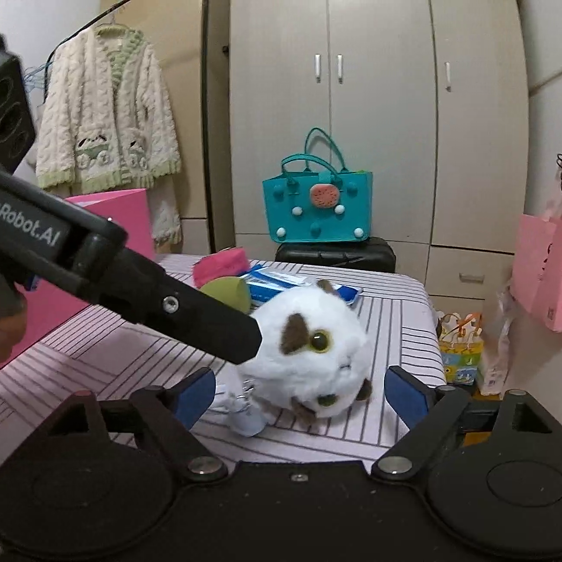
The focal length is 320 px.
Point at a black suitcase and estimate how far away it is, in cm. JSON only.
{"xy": [334, 255], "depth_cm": 89.6}
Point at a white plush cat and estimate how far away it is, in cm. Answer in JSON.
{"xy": [308, 350], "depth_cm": 14.8}
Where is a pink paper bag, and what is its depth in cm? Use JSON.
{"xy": [551, 272], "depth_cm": 60.8}
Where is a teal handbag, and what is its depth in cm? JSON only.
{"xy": [317, 207], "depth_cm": 89.2}
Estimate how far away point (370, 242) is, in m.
0.954
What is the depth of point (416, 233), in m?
1.033
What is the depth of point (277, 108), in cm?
94.2
